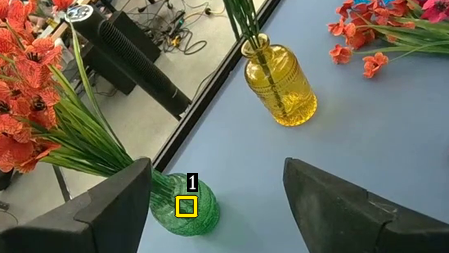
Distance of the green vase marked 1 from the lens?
306mm
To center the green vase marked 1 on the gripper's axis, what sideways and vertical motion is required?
21mm to the left; 140mm down
